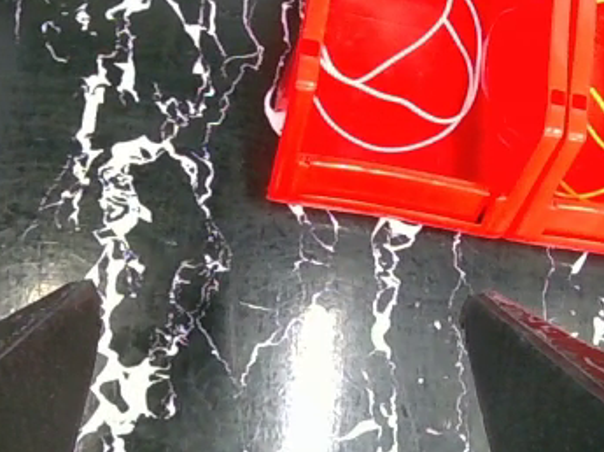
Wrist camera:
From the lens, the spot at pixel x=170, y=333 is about 33.3 cm away.
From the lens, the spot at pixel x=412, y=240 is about 36.2 cm away.
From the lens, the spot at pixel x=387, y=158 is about 36.1 cm away.
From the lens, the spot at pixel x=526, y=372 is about 11.7 cm away.
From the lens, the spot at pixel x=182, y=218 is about 34.2 cm away.
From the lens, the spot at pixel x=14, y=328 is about 11.2 cm away.
